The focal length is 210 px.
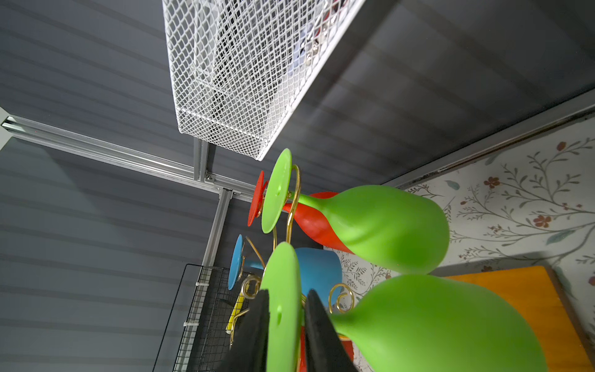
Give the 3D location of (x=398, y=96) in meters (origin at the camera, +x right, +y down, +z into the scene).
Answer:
(0.175, -0.124, 0.325)

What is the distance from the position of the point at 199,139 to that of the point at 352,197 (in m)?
0.380

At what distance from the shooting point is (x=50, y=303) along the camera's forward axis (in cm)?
47.5

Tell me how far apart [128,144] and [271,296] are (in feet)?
2.131

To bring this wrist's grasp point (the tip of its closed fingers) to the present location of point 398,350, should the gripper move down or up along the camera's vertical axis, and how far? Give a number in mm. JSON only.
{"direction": "down", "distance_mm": 41}

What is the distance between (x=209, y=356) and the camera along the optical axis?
0.545 metres

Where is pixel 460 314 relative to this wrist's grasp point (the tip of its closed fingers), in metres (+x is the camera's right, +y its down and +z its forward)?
(0.108, 0.026, 0.033)

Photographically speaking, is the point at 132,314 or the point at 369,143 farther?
the point at 132,314

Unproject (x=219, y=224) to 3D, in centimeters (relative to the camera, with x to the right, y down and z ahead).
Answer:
(-20.9, 12.7, 65.6)

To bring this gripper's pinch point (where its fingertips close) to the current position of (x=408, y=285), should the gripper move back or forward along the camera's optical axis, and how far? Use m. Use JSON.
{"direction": "forward", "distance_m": 0.047}

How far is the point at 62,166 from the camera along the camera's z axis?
22.16 inches

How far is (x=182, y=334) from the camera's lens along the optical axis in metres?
0.531

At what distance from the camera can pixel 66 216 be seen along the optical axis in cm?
53.4

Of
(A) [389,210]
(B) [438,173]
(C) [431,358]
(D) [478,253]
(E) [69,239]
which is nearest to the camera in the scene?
(C) [431,358]

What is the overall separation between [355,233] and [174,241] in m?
0.580

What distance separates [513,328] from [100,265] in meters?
0.740

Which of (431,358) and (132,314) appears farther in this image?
(132,314)

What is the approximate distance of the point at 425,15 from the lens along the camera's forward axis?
22.9cm

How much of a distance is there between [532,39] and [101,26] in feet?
1.766

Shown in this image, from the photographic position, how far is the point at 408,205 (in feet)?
0.641

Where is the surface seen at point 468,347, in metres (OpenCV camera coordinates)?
(0.102, 0.087, 0.117)

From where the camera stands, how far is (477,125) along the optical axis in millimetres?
355

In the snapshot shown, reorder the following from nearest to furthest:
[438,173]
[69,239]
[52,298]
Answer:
[438,173] < [52,298] < [69,239]

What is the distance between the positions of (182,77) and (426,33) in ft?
0.897

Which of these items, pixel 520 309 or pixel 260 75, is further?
pixel 520 309

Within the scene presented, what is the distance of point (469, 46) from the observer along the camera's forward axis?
0.817ft

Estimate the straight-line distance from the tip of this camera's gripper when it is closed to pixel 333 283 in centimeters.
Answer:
26.0
